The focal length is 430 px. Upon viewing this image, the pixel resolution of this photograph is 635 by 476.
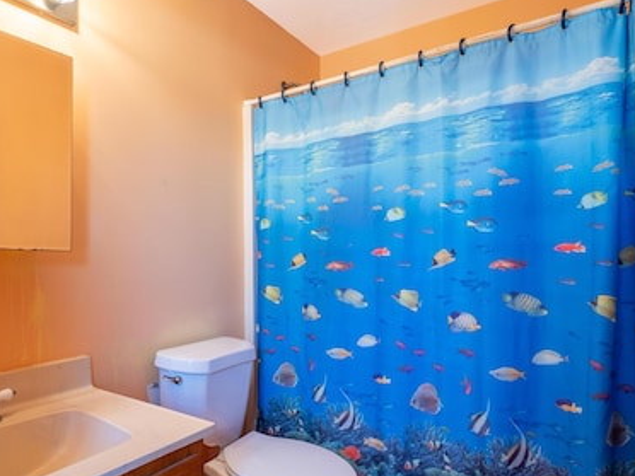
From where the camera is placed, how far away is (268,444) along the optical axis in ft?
5.06

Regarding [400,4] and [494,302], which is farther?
[400,4]

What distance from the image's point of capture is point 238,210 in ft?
6.47

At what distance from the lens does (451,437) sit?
1.61 m

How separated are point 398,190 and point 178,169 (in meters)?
0.86

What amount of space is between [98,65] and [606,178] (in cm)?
161

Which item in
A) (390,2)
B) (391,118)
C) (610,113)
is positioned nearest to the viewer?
(610,113)

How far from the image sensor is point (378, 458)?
1.71 m

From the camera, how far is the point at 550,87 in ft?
5.13

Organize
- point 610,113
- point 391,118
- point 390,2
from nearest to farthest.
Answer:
1. point 610,113
2. point 391,118
3. point 390,2

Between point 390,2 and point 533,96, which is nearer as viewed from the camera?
point 533,96

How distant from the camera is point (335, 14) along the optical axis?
2233 mm

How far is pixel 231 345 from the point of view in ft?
5.31

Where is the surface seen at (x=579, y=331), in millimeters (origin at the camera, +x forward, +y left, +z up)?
(1478, -782, -297)

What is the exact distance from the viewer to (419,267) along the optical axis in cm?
169

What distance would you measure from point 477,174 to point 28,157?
4.77ft

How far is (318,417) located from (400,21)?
1.99 meters

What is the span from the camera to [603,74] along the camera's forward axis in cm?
149

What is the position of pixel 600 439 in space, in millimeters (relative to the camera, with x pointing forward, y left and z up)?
(1439, -825, -614)

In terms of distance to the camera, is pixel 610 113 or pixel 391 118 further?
pixel 391 118

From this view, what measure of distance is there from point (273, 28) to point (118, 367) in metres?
1.83

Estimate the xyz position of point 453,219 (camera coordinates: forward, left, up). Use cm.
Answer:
(165, -46, 6)

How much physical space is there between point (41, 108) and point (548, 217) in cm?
159
